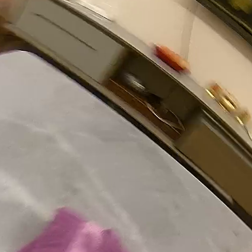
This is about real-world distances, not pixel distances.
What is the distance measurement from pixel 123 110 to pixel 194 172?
1.610 ft

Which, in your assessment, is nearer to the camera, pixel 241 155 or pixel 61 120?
pixel 61 120

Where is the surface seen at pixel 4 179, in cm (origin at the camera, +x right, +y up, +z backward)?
(-12.4, -5.3, -28.6)

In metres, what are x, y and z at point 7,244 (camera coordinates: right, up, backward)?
(-0.100, -0.101, -0.231)

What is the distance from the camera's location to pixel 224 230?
0.508 metres

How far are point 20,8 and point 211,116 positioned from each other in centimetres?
115.1

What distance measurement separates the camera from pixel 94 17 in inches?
60.42

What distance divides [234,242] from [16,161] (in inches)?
16.17

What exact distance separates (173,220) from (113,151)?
14.1 centimetres

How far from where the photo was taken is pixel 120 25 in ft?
5.883

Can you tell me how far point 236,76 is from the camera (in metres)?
1.699

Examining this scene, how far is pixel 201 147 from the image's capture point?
1.462 meters

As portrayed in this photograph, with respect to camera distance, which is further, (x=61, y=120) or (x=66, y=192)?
(x=61, y=120)

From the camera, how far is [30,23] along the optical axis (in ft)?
5.069

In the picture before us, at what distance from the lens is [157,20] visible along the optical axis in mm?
1731

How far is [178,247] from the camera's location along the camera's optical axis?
38.2 cm

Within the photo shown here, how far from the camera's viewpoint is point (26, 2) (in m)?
1.511

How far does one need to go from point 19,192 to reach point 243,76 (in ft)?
5.455

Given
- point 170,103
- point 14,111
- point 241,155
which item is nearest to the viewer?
point 14,111

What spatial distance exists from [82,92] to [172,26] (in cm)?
131.0

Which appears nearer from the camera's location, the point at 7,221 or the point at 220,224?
the point at 7,221

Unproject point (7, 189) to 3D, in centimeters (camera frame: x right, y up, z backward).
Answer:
(-11.8, -6.2, -28.0)

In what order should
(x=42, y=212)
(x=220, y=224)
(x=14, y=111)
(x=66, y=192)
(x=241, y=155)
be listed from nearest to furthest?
(x=42, y=212) → (x=66, y=192) → (x=14, y=111) → (x=220, y=224) → (x=241, y=155)
